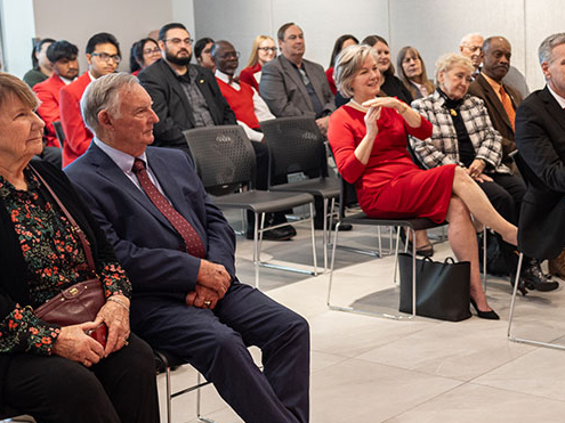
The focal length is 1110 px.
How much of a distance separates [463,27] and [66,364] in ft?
21.1

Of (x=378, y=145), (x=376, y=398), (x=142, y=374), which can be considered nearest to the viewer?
(x=142, y=374)

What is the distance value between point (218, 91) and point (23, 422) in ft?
13.0

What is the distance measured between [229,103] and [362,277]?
251 cm

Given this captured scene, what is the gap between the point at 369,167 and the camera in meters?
5.53

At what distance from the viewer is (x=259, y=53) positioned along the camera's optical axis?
940cm

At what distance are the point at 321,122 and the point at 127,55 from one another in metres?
3.36

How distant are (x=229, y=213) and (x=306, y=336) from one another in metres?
5.42

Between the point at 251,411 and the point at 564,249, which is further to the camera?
the point at 564,249

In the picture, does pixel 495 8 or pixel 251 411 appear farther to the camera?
pixel 495 8

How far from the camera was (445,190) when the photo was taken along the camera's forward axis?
5370 mm

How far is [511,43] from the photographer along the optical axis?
8652 mm

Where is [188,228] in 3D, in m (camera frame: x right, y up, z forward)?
(-0.30, -0.06, 3.70)

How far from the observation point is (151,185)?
371 centimetres

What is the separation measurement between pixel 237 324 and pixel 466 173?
2383 millimetres

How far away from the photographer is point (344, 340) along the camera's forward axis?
5.18 meters

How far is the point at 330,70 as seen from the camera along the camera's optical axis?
8995 millimetres

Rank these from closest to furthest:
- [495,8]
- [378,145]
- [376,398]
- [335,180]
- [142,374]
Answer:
[142,374], [376,398], [378,145], [335,180], [495,8]

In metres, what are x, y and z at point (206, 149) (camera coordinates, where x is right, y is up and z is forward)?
(-0.42, 0.35, 6.43)

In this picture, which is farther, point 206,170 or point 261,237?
point 261,237

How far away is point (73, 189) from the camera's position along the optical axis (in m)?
3.42

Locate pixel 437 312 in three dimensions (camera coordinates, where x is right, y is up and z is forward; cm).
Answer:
(76, -50, 542)

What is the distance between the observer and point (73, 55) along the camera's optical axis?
25.4ft
